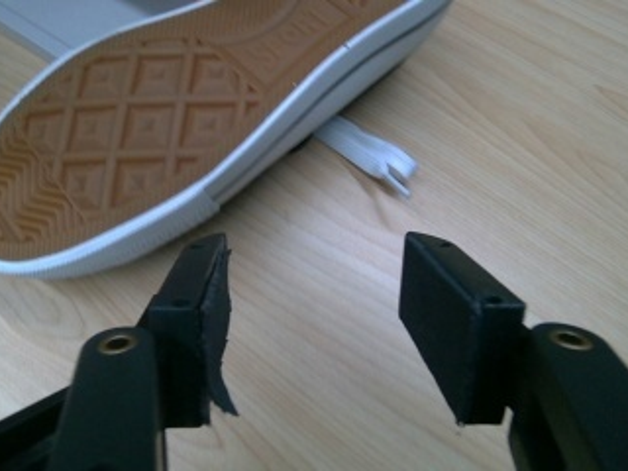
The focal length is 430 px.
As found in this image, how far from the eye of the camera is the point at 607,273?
0.220 metres

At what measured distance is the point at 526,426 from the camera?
2.84 inches

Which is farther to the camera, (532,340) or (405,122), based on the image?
(405,122)

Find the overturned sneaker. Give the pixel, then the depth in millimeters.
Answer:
(159, 126), 159 millimeters

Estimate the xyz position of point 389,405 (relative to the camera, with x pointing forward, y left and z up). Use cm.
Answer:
(18.2, -3.1, -7.1)

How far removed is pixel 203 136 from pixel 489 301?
11.9cm

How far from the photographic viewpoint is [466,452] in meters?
0.178

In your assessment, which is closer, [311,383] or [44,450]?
[44,450]

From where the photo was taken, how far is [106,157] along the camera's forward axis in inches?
6.17

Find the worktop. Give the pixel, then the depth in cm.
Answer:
(503,126), 25.1 cm

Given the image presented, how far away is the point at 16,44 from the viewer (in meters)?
0.234

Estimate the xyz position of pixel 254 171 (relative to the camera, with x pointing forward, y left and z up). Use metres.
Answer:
(0.171, 0.024, 0.026)

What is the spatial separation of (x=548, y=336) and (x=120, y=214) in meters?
0.136

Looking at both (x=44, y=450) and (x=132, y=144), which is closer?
(x=44, y=450)

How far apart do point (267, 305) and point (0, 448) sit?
0.137m

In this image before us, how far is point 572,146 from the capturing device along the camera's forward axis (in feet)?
0.823

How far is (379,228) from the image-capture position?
21.5cm

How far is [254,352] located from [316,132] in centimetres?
11.9

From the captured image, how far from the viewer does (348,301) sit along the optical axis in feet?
0.649
